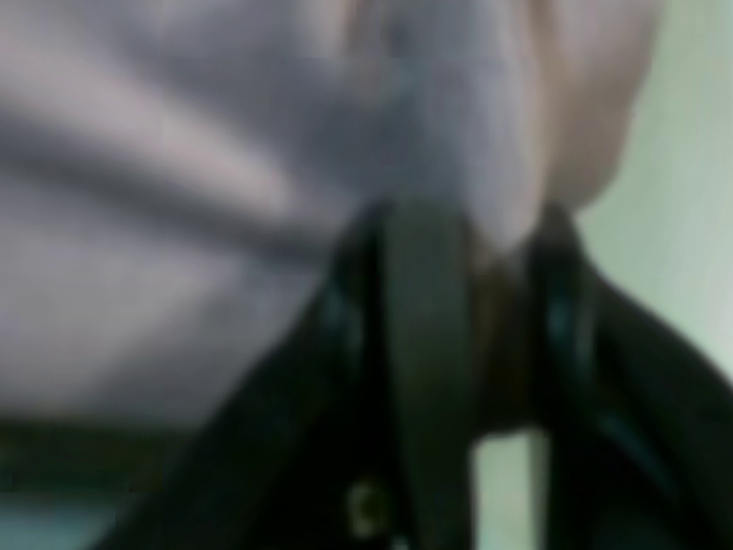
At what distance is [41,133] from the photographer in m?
0.137

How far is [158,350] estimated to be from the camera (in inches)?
5.23

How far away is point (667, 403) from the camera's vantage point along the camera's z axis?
3.15 inches

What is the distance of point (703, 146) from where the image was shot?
0.146m

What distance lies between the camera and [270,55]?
0.444 feet

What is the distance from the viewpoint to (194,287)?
13.4 centimetres

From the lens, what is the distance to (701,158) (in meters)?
0.146

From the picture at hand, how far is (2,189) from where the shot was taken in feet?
0.452
